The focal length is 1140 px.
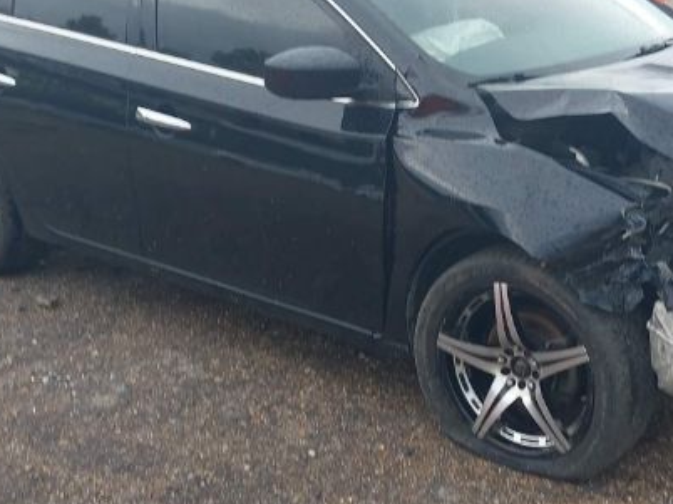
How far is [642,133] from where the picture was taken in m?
3.21

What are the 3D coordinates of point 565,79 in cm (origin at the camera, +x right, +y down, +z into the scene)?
(74, -56, 362)

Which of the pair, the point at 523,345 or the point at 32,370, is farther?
the point at 32,370

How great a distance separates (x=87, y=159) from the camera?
15.1 feet

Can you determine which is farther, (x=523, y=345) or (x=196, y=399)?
(x=196, y=399)

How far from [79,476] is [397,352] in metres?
1.09

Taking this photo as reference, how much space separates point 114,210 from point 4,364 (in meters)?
0.73

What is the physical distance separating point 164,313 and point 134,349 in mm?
362

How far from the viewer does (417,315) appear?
3696mm

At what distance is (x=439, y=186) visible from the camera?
11.3 ft

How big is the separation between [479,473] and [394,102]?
1.21 m

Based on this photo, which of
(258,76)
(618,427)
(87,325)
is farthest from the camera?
(87,325)

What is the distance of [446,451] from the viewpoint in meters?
3.73

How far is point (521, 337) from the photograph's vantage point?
3454 millimetres

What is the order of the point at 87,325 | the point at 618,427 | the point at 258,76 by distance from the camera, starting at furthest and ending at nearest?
the point at 87,325 > the point at 258,76 > the point at 618,427

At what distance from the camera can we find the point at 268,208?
13.1 feet

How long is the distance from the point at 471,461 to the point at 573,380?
18.4 inches

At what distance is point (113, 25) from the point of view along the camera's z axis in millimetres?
4482

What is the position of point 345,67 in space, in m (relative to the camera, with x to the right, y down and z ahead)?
(0.03, -0.58, 3.56)

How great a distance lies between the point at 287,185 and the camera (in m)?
3.90

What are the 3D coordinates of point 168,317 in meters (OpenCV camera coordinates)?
(-0.71, 0.28, 4.93)

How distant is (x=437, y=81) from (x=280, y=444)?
51.6 inches
